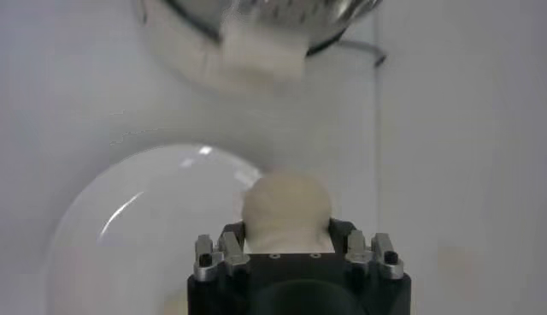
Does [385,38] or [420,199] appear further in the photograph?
[385,38]

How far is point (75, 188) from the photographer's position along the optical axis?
0.35 m

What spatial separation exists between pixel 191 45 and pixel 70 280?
0.30m

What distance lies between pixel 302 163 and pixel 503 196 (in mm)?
278

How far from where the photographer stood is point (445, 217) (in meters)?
0.42

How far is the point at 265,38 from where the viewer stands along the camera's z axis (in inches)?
9.81

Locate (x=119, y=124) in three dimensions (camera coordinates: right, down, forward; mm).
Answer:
(-209, -51, 374)

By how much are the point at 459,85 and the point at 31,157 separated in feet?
1.93

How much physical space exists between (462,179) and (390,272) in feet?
1.09

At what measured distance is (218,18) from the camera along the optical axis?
250 millimetres

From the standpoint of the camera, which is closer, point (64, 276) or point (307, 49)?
point (307, 49)

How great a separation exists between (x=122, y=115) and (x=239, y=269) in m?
0.32

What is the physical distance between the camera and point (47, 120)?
0.34m

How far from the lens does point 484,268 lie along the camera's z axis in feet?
1.20

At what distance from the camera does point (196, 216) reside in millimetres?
395

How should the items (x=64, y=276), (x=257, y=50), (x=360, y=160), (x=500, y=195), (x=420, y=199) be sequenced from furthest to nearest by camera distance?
(x=360, y=160) > (x=420, y=199) > (x=500, y=195) > (x=64, y=276) > (x=257, y=50)

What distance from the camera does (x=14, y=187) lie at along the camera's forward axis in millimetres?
324

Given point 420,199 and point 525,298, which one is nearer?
point 525,298

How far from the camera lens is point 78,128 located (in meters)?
0.35

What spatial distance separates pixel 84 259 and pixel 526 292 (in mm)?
522

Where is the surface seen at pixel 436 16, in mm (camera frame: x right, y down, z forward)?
(276, -251, 480)

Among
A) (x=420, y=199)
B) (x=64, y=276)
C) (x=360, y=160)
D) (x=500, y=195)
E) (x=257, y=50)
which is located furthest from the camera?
(x=360, y=160)

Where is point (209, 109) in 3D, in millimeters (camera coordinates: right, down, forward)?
(-100, -80, 426)
